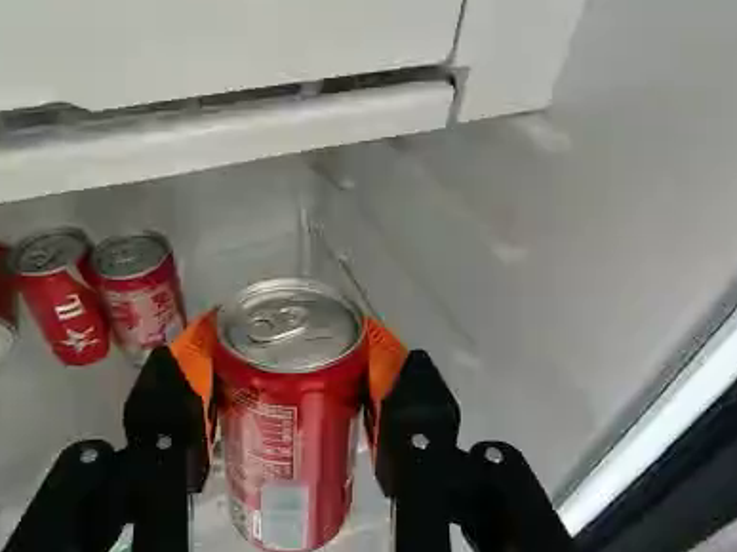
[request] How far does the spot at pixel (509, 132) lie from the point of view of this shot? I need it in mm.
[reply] approximately 226 mm
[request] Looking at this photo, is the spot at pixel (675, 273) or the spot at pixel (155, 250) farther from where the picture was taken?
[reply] the spot at pixel (155, 250)
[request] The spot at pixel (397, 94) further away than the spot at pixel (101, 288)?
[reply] no
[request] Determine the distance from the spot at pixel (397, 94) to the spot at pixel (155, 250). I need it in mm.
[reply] approximately 222 mm
